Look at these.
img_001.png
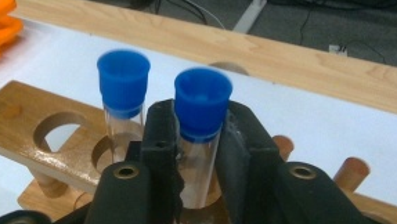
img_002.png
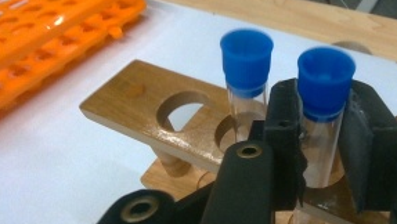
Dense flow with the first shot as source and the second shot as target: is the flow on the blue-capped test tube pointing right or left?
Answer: right
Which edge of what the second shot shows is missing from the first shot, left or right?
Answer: left
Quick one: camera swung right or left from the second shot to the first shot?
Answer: right
